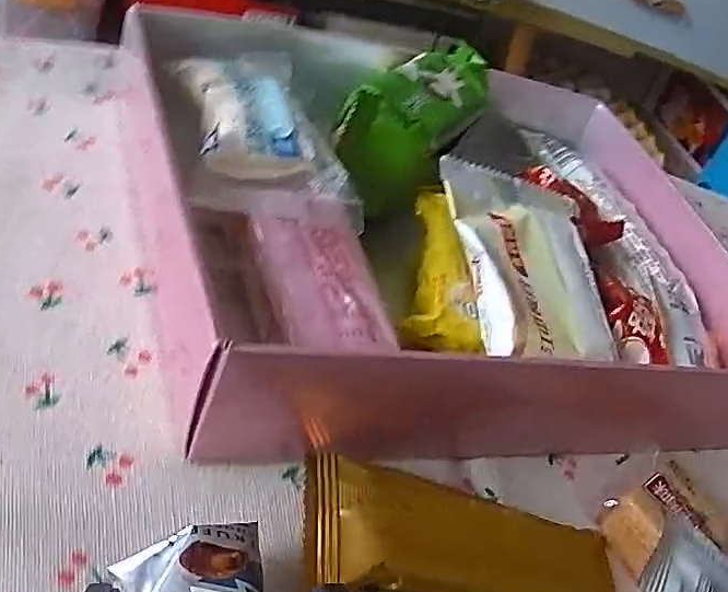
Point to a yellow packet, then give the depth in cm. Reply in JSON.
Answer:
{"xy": [436, 280], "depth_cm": 27.1}

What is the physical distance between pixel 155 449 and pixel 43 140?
0.500 ft

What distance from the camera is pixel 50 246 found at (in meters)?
0.26

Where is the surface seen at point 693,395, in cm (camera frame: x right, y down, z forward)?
(11.6, 3.1, 26.8)

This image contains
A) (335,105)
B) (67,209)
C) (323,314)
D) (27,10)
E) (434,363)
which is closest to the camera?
(434,363)

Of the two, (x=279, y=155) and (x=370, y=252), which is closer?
(x=279, y=155)

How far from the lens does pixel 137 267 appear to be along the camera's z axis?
26.3cm

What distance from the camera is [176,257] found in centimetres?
22.1

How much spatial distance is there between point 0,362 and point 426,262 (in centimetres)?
14.4

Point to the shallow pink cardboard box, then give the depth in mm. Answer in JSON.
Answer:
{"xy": [496, 417], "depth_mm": 238}

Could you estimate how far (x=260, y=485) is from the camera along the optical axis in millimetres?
214

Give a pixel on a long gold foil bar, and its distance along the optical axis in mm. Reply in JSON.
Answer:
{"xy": [453, 548], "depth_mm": 207}

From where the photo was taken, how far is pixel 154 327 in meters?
0.24

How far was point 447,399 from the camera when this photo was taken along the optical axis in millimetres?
224

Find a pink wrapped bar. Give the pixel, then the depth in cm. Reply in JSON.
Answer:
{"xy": [327, 286], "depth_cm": 23.8}

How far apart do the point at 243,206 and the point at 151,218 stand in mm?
36

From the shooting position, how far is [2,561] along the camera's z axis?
0.17m

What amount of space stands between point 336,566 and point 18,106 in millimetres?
232

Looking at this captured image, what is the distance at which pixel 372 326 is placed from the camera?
0.23 m

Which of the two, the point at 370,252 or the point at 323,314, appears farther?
the point at 370,252

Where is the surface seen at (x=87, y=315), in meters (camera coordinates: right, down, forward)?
(-0.084, 0.005, 0.240)

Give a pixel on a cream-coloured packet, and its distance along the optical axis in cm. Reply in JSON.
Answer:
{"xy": [529, 286], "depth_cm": 26.6}

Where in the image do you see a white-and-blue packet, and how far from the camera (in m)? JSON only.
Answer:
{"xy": [245, 122], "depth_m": 0.256}
